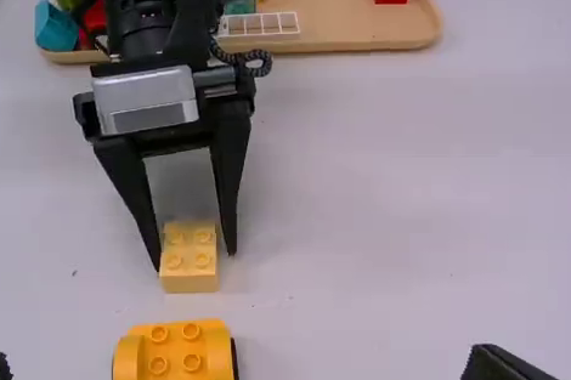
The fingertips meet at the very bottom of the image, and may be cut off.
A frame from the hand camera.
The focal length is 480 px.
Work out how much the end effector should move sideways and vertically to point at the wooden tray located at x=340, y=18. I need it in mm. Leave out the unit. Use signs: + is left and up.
[-100, 29]

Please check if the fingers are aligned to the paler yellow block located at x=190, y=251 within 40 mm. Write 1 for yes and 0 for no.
0

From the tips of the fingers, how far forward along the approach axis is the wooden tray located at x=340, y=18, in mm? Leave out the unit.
428

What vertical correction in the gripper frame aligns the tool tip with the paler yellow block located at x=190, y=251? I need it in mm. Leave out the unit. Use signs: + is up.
-74

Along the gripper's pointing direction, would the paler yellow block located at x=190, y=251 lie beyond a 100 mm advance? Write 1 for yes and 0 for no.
1

